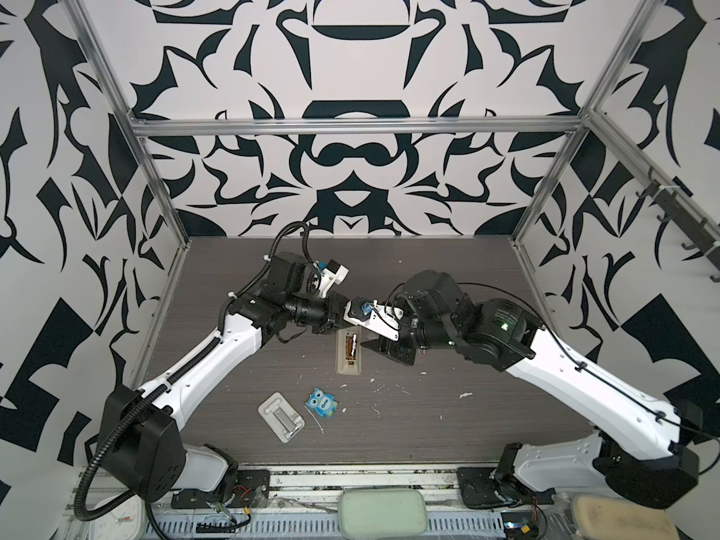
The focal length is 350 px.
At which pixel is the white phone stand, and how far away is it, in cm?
(286, 422), 82.1 cm
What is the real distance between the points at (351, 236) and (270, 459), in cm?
74.7
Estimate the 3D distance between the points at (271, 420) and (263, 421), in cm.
1.9
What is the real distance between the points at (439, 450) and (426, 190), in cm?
75.7
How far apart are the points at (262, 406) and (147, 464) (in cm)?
46.1
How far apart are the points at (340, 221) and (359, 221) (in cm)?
6.7
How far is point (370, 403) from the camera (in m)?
0.872
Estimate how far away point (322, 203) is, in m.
1.173
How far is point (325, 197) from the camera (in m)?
1.157
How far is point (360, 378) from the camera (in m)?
0.915
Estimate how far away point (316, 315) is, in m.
0.666
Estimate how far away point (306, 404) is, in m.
0.856
